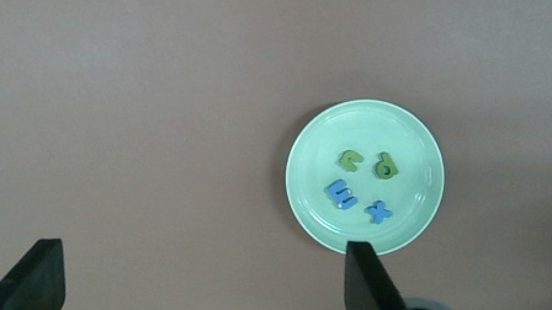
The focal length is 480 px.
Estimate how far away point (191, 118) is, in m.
0.628
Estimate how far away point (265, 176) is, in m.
0.629
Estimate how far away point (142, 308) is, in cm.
63.5
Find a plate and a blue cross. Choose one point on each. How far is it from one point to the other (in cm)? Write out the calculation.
Plate: at (344, 186), depth ≈ 61.8 cm
Blue cross: at (376, 210), depth ≈ 61.6 cm
Offset in the image plane ≈ 5.2 cm
Depth offset = 61.8 − 61.6 = 0.2 cm
Distance = √(offset in the image plane² + depth offset²) = √(5.2² + 0.2²) = 5.2 cm
